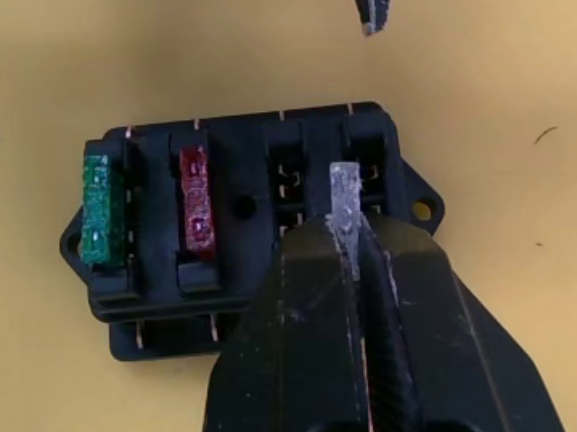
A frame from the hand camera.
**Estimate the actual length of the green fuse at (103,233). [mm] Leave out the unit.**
21

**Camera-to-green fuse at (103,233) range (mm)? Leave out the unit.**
120

